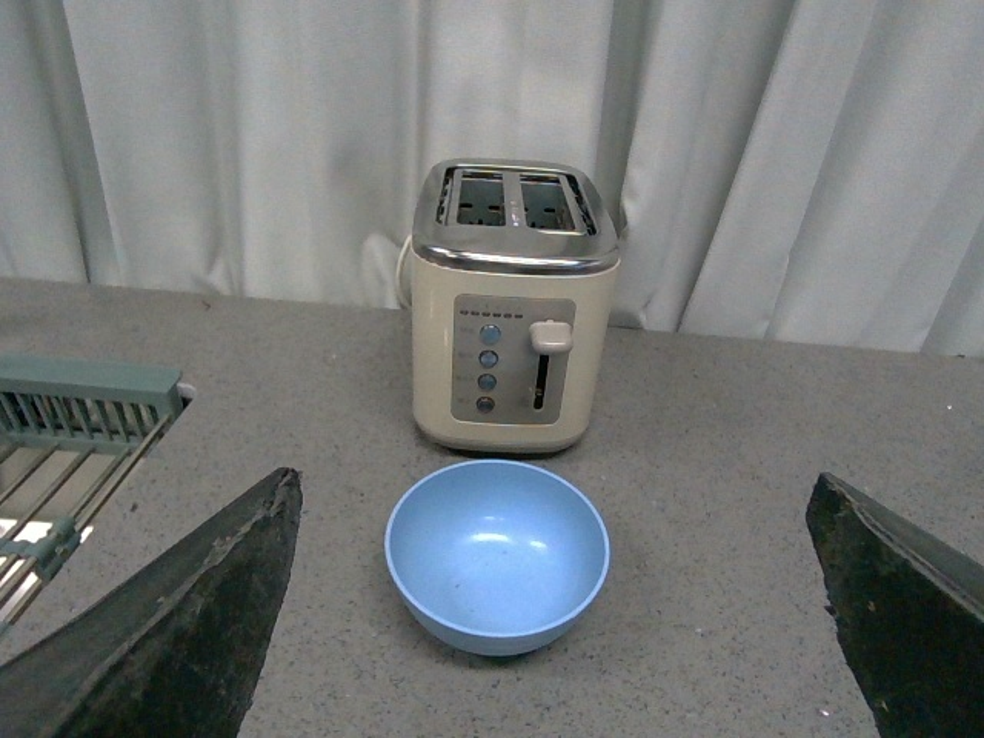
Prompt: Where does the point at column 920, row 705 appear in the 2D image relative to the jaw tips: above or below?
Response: below

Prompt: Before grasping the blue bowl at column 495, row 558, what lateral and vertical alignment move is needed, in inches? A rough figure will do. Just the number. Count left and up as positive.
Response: (0, -10)

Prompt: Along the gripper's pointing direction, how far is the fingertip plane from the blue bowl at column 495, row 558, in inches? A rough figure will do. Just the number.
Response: 9

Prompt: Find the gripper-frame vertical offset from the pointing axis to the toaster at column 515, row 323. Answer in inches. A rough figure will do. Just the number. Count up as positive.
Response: -5

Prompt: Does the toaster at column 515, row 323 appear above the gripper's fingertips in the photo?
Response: yes

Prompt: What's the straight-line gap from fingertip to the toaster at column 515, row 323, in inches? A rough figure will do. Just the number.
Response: 13

